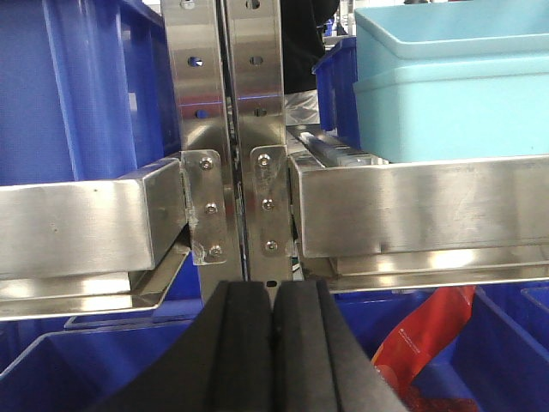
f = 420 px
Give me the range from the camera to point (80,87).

~35.2cm

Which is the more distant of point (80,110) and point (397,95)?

point (397,95)

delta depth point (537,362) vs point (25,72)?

~36.1cm

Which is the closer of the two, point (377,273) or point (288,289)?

point (288,289)

